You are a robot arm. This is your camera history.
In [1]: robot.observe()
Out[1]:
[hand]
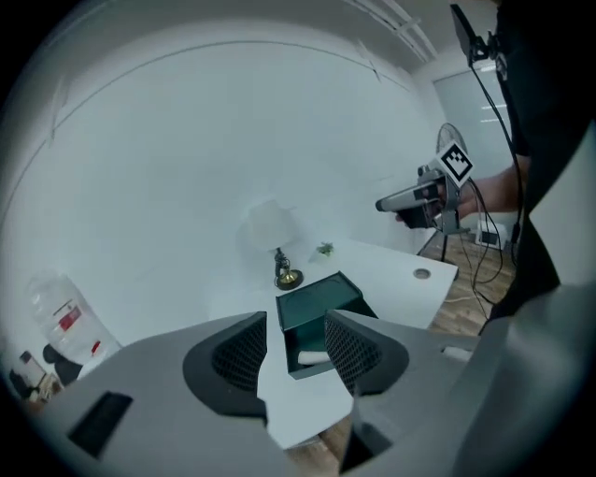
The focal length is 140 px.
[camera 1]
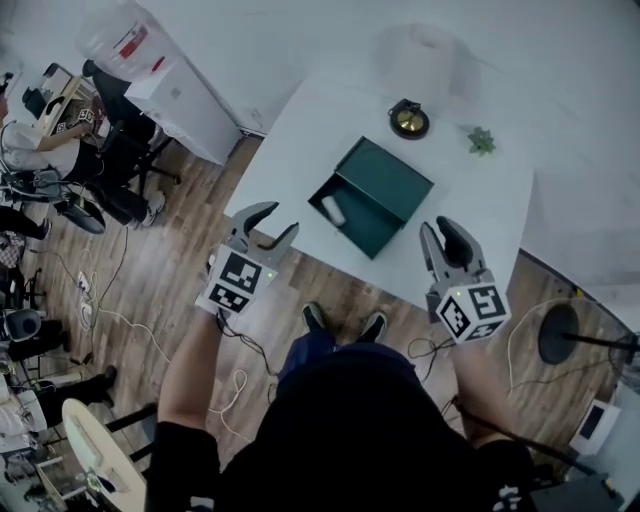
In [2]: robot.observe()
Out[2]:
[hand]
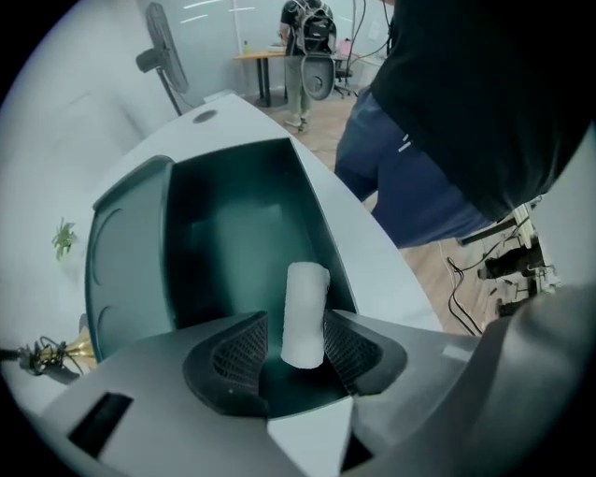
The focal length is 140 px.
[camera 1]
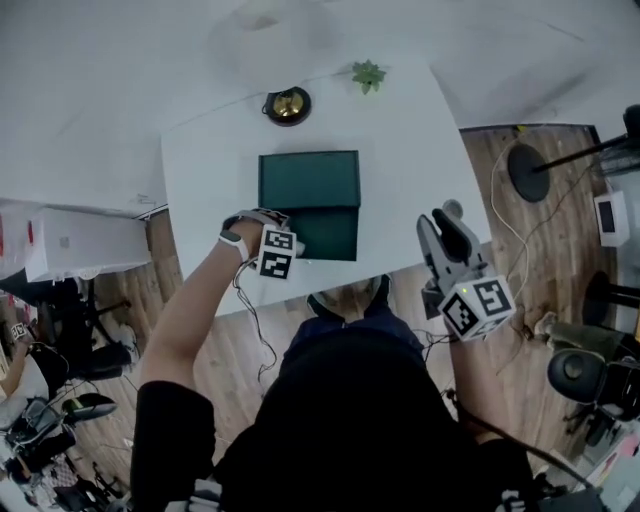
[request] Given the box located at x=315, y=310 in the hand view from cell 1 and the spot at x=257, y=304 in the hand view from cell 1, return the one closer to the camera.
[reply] The box located at x=315, y=310 in the hand view from cell 1.
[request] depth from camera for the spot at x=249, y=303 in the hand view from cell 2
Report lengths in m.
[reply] 0.146 m.
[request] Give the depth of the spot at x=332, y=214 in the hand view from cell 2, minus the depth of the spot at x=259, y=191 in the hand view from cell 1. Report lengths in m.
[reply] -0.437 m.
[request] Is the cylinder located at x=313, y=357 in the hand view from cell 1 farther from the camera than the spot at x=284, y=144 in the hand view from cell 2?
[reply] Yep.
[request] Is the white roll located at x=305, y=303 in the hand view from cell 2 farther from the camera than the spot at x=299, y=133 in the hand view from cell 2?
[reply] Nope.
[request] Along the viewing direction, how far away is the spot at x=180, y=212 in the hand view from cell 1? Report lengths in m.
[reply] 0.500 m.
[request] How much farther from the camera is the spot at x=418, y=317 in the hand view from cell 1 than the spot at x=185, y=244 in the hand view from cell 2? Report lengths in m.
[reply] 0.167 m.
